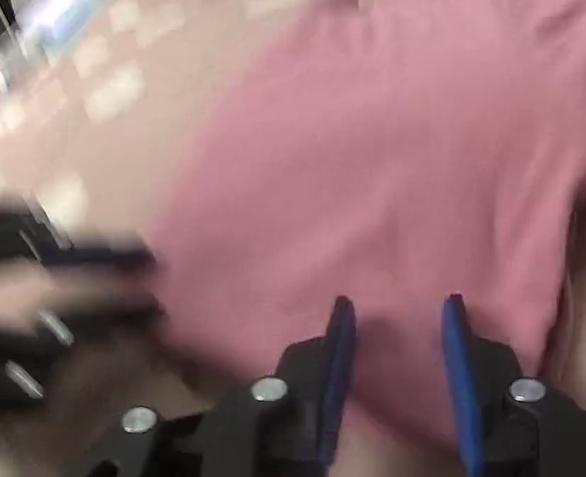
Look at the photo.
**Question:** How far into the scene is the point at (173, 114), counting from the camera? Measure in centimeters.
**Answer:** 31.1 cm

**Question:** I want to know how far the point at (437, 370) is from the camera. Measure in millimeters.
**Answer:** 115 mm

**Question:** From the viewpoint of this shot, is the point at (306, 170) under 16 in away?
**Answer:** yes

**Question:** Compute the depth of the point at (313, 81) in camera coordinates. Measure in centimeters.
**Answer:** 21.3 cm

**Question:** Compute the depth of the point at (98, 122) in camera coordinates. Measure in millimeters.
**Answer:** 364 mm

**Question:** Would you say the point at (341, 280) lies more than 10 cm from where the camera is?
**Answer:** yes

